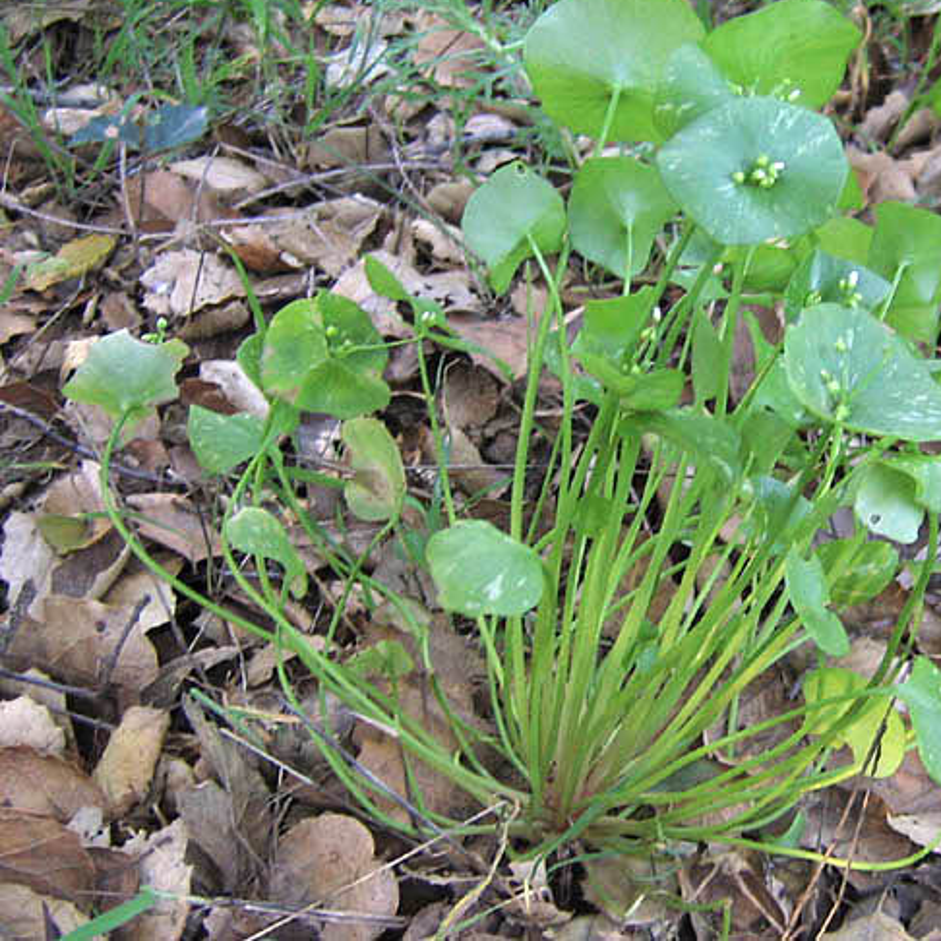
Q: Looking at this photo, what's the depth of the leafy plant rosette? (Unit: inches) Reply in plain English.
A: The camera is 19.4 in from the leafy plant rosette.
Q: Quick check: how far is the point at x=347, y=165 from the leafy plant rosette located at x=678, y=452? (Unit: inches) Reply in plain English.
A: Around 11.5 in.
Q: What's the camera's distance to the pale tan leaf located at x=130, y=758? (Unit: inches) Reply in plain English.
A: The pale tan leaf located at x=130, y=758 sits about 20.0 in away.
Q: Tell which is farther away: the disc-shaped leaf located at x=744, y=163 or the point at x=916, y=291. Reply in plain English.
A: It would be the point at x=916, y=291.
Q: Depth of the cupped leaf located at x=868, y=378 from the viewer? (Unit: inches) Reply in plain English.
A: I'd say 15.9 in.
Q: Is it more than 20 in from the camera to the point at x=347, y=165?
A: yep
Q: i need the depth for the point at x=136, y=608
(Unit: inches) Reply in plain English.
A: Approximately 21.4 in.
